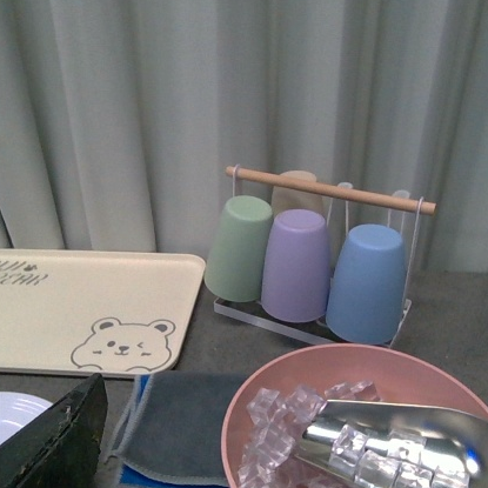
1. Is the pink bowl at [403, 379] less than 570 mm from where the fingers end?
yep
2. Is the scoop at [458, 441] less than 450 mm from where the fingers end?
yep
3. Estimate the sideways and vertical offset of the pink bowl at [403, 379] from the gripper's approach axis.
120 mm right, 199 mm down
